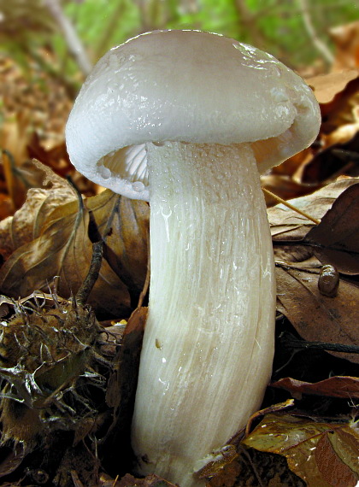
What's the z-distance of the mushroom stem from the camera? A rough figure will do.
0.13 m.
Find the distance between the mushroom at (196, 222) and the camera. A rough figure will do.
0.13 m.
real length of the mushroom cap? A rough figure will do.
0.04 m.
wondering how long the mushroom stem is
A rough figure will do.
0.07 m.
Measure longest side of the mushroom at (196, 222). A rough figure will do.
0.09 m.
